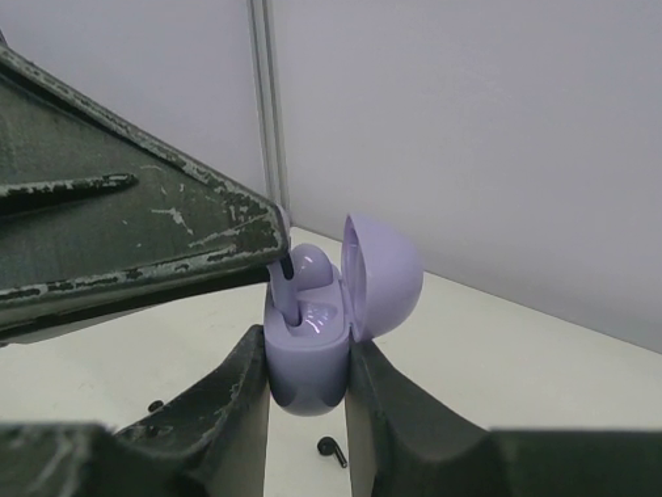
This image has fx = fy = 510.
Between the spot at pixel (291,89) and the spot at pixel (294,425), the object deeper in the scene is the spot at pixel (291,89).
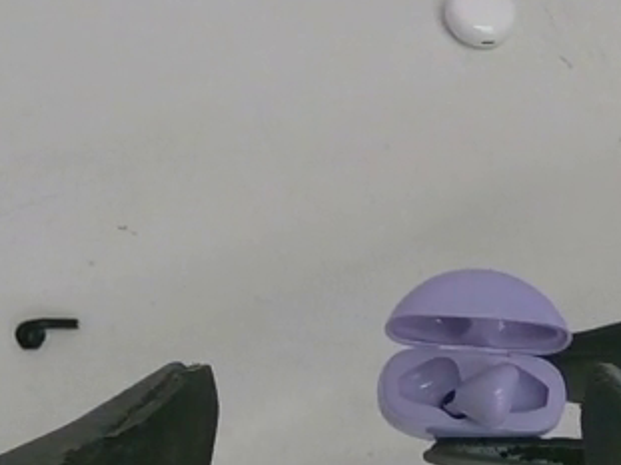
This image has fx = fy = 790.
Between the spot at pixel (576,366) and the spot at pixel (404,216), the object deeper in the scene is the spot at pixel (404,216).
